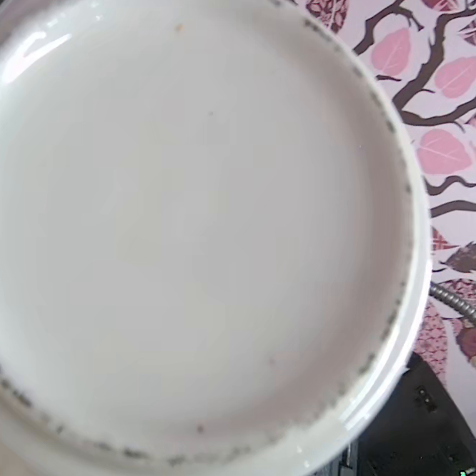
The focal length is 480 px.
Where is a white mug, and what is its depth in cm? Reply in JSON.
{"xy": [167, 234], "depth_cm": 6.8}
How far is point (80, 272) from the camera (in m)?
0.066
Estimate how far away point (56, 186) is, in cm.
6.8
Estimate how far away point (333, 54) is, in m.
0.076
